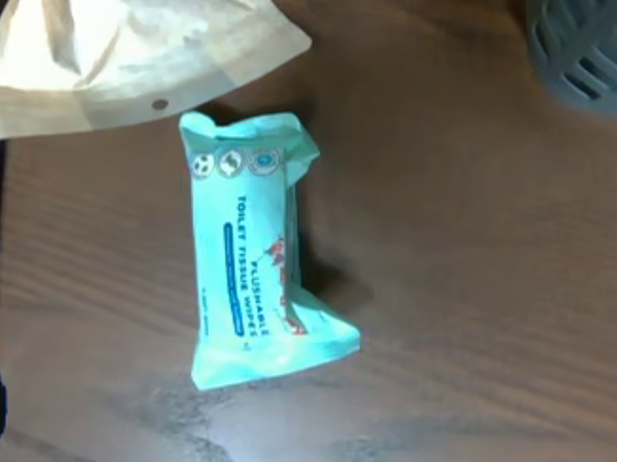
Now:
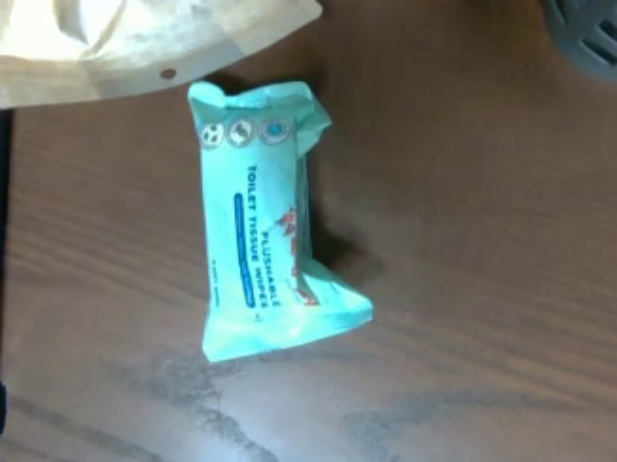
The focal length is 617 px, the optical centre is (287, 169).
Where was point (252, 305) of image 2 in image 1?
[241, 334]
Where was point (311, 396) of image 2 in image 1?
[299, 425]
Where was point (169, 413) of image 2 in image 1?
[158, 442]
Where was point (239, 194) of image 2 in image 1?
[229, 223]
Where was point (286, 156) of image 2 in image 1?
[275, 186]
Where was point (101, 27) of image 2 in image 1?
[94, 58]
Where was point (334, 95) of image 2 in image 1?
[322, 126]
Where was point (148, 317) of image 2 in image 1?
[138, 344]
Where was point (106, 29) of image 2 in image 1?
[100, 60]
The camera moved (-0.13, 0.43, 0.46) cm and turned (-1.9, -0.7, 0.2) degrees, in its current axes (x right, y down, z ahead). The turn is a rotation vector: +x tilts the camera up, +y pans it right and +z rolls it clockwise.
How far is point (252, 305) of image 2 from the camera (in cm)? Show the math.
In image 1: (241, 334)
Lens distortion: small
Corrected for the turn = (241, 334) rotated by (1.9, 0.7, -0.2) degrees = (249, 312)
Parallax in y = 312 - 305 = 7 px, too small to triangulate
Estimated depth ~ 26.3 cm
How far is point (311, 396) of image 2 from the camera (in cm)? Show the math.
In image 1: (299, 425)
Lens distortion: small
Corrected for the turn = (299, 425) rotated by (1.9, 0.7, -0.2) degrees = (307, 401)
Parallax in y = 401 - 396 = 5 px, too small to triangulate
Estimated depth ~ 29.7 cm
